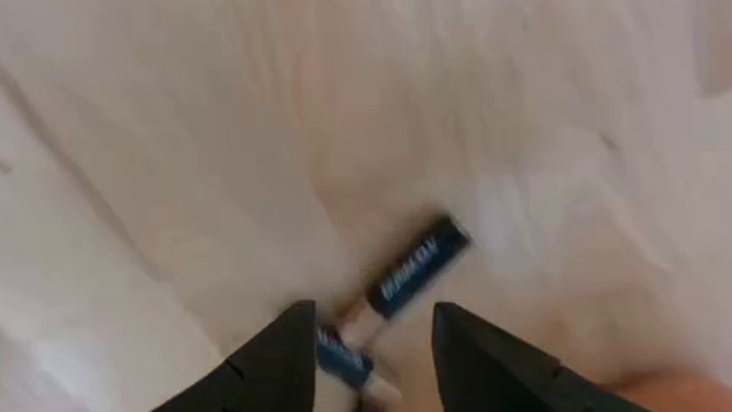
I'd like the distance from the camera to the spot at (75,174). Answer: 0.109 m.
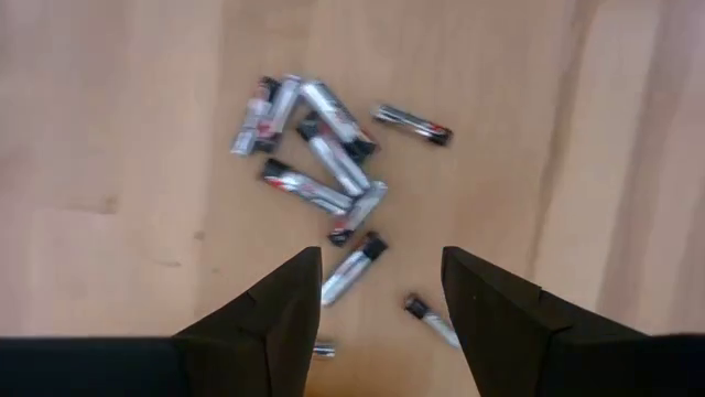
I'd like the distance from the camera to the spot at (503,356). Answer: 0.074 m.
